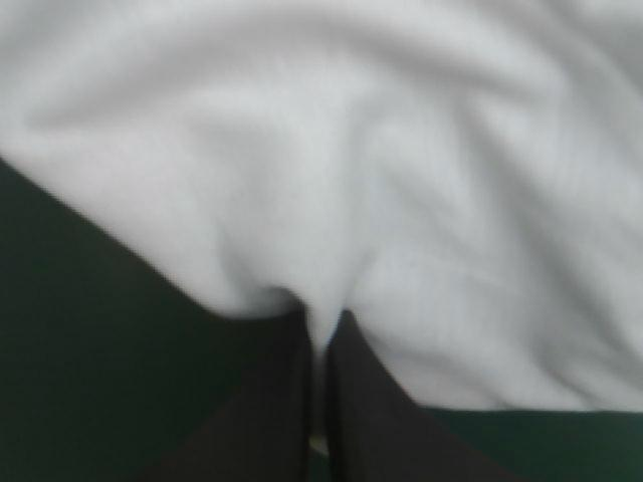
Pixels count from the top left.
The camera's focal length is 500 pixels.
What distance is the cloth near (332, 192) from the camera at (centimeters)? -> 11.5 centimeters.
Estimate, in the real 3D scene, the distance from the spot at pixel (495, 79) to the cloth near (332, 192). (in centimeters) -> Close to 4.4 centimeters.
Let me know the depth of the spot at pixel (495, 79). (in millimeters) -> 112 millimeters from the camera.
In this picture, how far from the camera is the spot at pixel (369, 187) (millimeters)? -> Close to 117 millimeters.
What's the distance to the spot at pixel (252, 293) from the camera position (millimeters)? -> I'd say 119 millimeters.
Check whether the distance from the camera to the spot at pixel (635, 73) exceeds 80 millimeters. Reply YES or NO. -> YES
